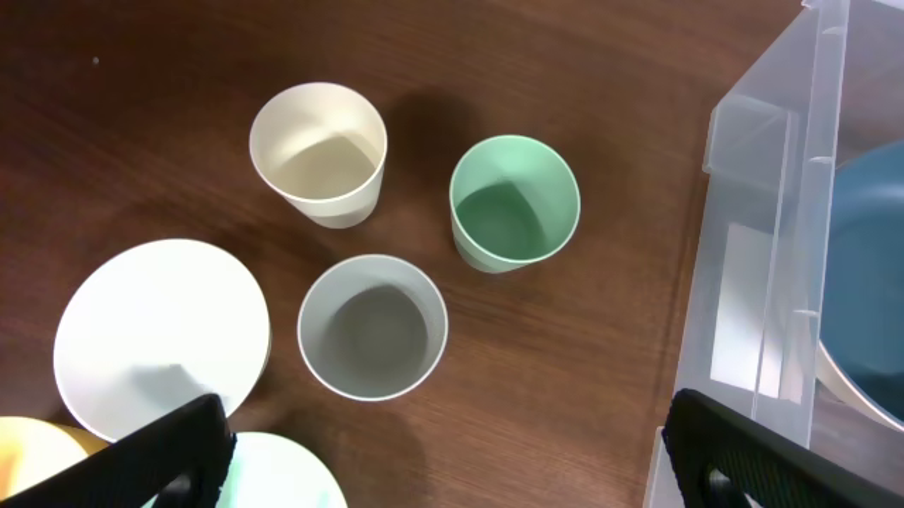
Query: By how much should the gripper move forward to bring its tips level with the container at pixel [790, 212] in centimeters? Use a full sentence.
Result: Moving straight along its axis, the tool tip reaches the level of the container at pixel [790, 212] after 15.2 centimetres.
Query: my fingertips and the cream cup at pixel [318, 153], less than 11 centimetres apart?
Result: No.
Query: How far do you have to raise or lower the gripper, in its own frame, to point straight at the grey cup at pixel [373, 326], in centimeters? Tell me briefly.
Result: The gripper should go 11.4 centimetres down.
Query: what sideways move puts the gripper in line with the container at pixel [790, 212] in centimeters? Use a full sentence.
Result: Taken left-right from the claw, the container at pixel [790, 212] is located 17.5 centimetres to the right.
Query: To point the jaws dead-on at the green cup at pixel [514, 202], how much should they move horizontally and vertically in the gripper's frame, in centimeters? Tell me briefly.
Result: Shift 4.5 centimetres to the right and 4.3 centimetres down.
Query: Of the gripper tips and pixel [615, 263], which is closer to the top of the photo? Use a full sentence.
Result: Pixel [615, 263] is nearer the top of the photo than the gripper tips.
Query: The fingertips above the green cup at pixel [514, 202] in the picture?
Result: No.
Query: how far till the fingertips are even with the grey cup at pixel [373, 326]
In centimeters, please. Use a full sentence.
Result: Counting only the direction the gripper points, the grey cup at pixel [373, 326] is ahead of the jaw tips by 19.6 centimetres.
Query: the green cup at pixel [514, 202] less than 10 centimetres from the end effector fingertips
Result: No.
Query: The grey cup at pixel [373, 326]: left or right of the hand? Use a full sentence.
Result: Relative to the gripper, the grey cup at pixel [373, 326] is on the left.
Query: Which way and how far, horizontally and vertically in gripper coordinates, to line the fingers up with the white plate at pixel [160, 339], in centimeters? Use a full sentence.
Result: The gripper should go 19.8 centimetres to the left and 11.4 centimetres down.
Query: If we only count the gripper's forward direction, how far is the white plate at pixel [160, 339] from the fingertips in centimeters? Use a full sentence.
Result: The along-axis distance from the fingertips to the white plate at pixel [160, 339] works out to 18.0 centimetres.
